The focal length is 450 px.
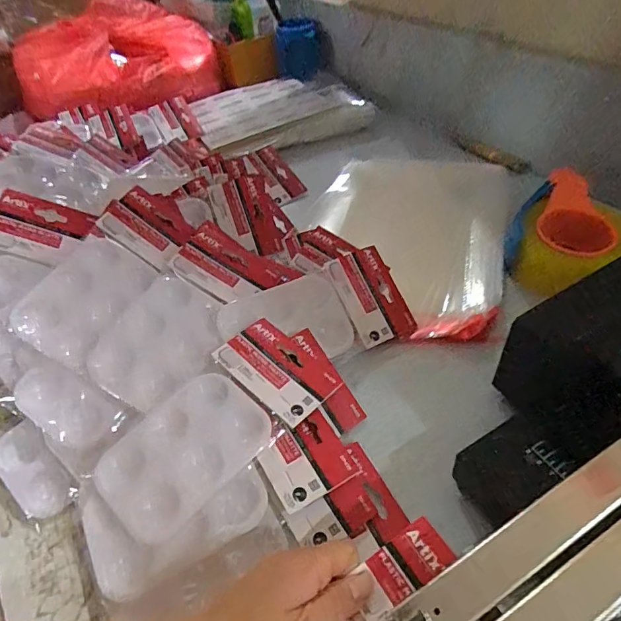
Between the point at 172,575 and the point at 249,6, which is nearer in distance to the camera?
the point at 172,575

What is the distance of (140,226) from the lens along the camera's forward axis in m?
0.463

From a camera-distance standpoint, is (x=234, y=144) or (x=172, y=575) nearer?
(x=172, y=575)

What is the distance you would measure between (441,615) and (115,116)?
756mm

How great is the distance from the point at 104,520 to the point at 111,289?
7.95 inches

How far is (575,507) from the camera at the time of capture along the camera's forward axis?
25.1cm

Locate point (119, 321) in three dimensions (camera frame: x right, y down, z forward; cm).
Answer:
(-17.0, 1.0, 40.1)

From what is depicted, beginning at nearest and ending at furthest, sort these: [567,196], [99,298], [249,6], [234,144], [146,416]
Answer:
[146,416], [99,298], [567,196], [234,144], [249,6]

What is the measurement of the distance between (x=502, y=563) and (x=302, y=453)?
15.9 centimetres

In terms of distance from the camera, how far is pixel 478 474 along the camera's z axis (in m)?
0.337

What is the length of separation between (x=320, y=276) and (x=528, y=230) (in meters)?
0.233

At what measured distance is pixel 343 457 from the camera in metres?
0.353

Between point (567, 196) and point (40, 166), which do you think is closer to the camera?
point (567, 196)

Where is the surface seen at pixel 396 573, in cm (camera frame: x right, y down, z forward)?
(5.1, 15.6, 26.7)

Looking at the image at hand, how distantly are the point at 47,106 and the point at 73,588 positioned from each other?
839 millimetres

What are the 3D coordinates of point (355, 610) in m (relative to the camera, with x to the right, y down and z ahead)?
(0.025, 0.166, 0.249)

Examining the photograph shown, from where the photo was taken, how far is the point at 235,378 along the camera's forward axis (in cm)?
38.2

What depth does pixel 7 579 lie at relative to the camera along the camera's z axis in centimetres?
34.8

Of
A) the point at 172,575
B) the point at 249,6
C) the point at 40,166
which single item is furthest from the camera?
the point at 249,6

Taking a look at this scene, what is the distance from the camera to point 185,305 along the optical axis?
424 millimetres

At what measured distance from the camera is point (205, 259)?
458 millimetres

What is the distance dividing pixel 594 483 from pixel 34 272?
509 millimetres

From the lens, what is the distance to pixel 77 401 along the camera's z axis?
0.383m
